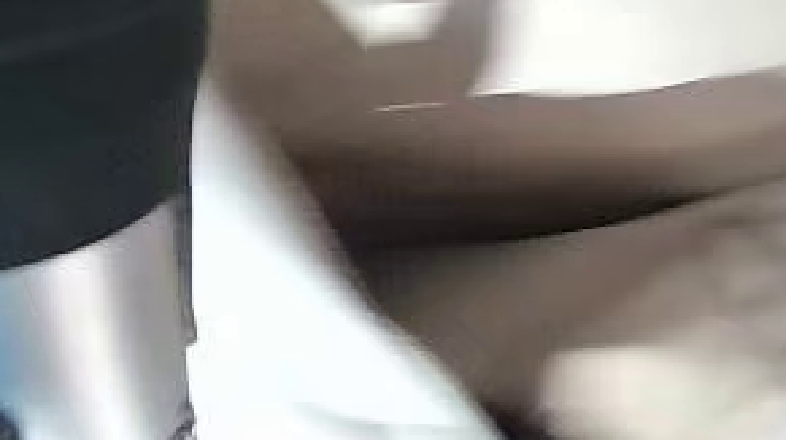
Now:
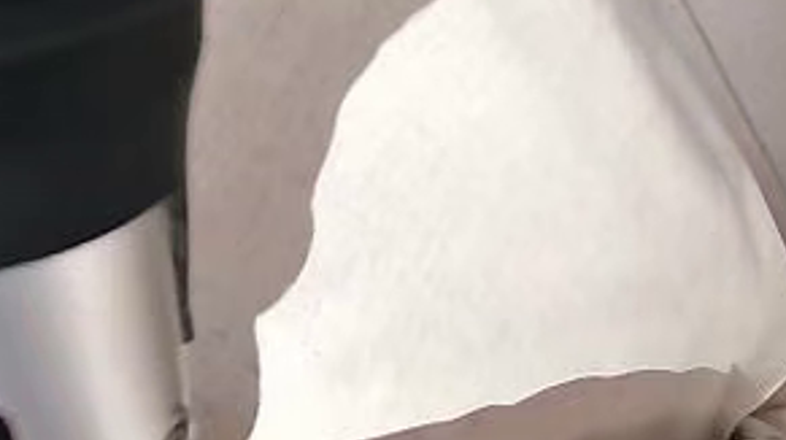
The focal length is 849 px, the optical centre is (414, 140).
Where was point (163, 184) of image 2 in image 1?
on the gripper
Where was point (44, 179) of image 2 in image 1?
on the gripper
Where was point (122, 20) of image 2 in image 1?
on the gripper
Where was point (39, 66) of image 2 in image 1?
on the gripper
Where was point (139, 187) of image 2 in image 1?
on the gripper
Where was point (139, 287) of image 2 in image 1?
on the gripper
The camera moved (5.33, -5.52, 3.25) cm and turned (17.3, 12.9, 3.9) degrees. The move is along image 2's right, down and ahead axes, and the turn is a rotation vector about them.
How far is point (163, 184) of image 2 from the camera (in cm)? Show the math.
Match in image 1: it moves with the camera, so can't triangulate
Depth by eye ≈ 9.0 cm
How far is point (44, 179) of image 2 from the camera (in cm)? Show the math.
Match in image 1: it moves with the camera, so can't triangulate
Depth by eye ≈ 7.9 cm
